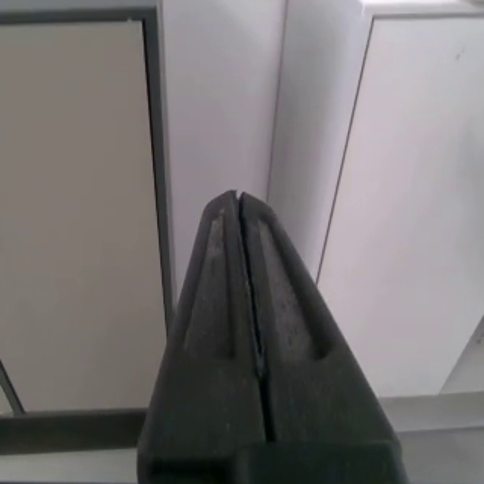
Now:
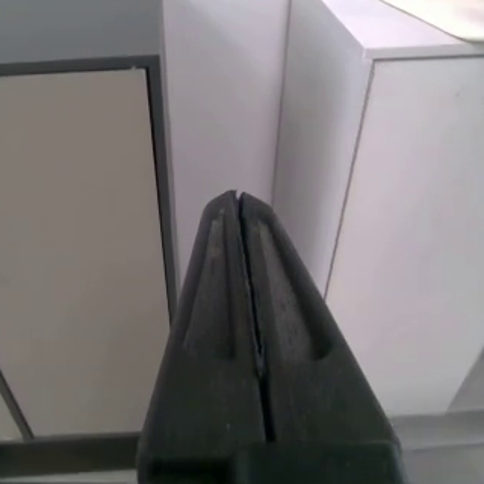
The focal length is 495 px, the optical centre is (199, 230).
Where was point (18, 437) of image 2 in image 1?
[9, 412]
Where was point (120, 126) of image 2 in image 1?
[115, 82]
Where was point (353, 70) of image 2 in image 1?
[351, 30]
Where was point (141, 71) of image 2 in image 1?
[137, 25]
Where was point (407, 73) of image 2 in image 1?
[406, 32]
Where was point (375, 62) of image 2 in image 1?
[374, 20]
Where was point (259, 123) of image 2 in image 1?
[256, 98]
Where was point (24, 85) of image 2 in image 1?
[19, 36]
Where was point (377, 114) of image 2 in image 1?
[375, 75]
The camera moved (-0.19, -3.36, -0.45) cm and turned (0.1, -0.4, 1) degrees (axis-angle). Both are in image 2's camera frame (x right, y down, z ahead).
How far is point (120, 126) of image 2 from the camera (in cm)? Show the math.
In image 1: (115, 82)
Lens distortion: small
Without the rotation = (115, 82) rotated by (-0.1, 0.4, -1) degrees = (116, 85)
Shift in y = 85 − 126 = -41 px
Pixels from centre = 85 − 230 = -145 px
Depth = (focal length × move down − pixels from centre × move ahead) / shift = (495 × (-3.36) − (-145) × (-0.45)) / (-41) = (-1663.2 − 65.25) / (-41) = -1728.45 / (-41) = 42.2 cm
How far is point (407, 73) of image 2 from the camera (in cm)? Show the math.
In image 1: (406, 32)
Lens distortion: small
Without the rotation = (406, 32) rotated by (-0.1, 0.4, -1) degrees = (406, 29)
Shift in y = 29 − 73 = -44 px
Pixels from centre = 29 − 230 = -201 px
Depth = (focal length × move down − pixels from centre × move ahead) / shift = (495 × (-3.36) − (-201) × (-0.45)) / (-44) = (-1663.2 − 90.45) / (-44) = -1753.65 / (-44) = 39.9 cm
